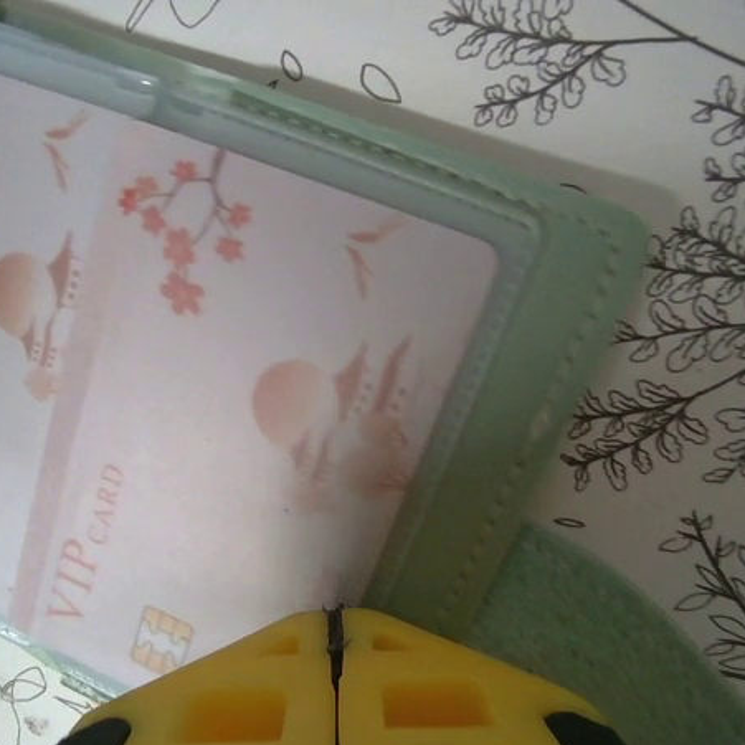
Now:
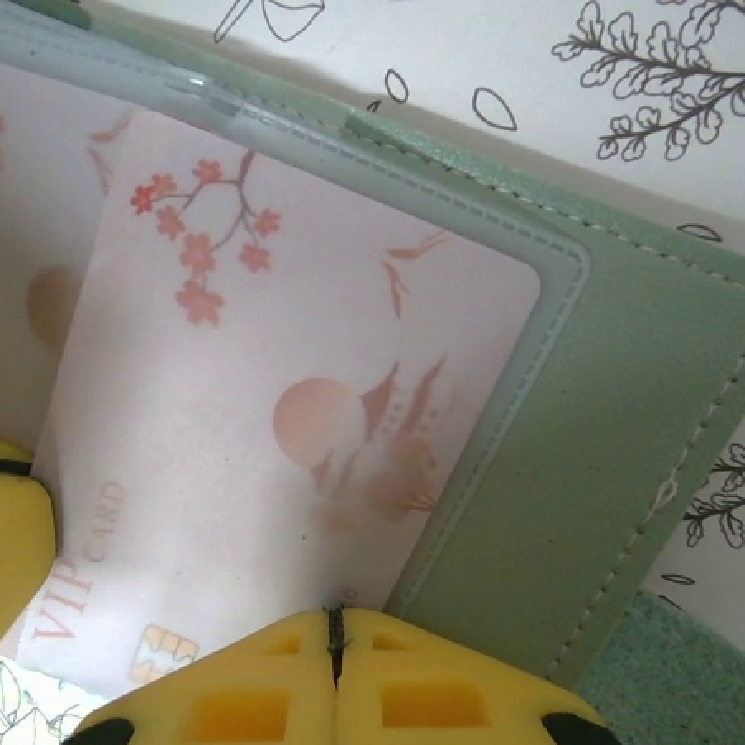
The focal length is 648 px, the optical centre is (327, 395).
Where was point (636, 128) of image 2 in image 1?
[508, 95]
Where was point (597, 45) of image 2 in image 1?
[469, 20]
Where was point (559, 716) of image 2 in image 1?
on the gripper
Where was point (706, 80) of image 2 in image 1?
[568, 48]
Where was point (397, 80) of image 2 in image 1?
[292, 60]
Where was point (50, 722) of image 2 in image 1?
[2, 688]
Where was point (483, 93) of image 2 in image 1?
[369, 69]
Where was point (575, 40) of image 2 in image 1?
[449, 16]
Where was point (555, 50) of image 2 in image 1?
[432, 26]
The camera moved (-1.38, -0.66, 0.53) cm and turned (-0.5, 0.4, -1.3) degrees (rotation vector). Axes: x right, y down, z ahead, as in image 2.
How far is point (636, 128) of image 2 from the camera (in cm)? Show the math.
Match in image 1: (508, 95)
Lens distortion: small
Corrected for the turn = (508, 95) rotated by (0.5, -0.4, 1.3) degrees = (511, 93)
Shift in x = 511 - 636 = -125 px
Pixels from centre = 511 - 327 = 184 px
Depth = (focal length × move right - pixels from centre × move ahead) / shift = (648 × (-1.38) - 184 × 0.53) / (-125) = (-894.24 - 97.52) / (-125) = -991.76 / (-125) = 7.9 cm
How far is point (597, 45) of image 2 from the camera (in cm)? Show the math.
Match in image 1: (469, 20)
Lens distortion: small
Corrected for the turn = (469, 20) rotated by (0.5, -0.4, 1.3) degrees = (474, 16)
Shift in x = 474 - 597 = -123 px
Pixels from centre = 474 - 327 = 147 px
Depth = (focal length × move right - pixels from centre × move ahead) / shift = (648 × (-1.38) - 147 × 0.53) / (-123) = (-894.24 - 77.91) / (-123) = -972.15 / (-123) = 7.9 cm
